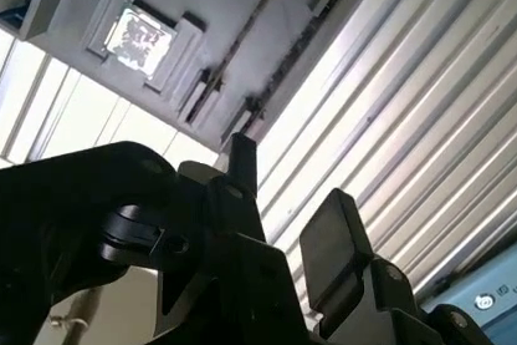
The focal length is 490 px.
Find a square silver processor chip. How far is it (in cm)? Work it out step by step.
Pixel: (138, 40)
Edge pixels: (114, 25), (163, 56)
Apparent size = sqrt((163 - 114)**2 + (56 - 25)**2) = 58 px
Real size ~ 3.6 cm
Distance from the camera = focal length * real size / apparent size = 490 * 3.6 / 58 = 30.4 cm
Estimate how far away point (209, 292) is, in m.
0.09
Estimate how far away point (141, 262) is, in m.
0.10
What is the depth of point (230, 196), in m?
0.12
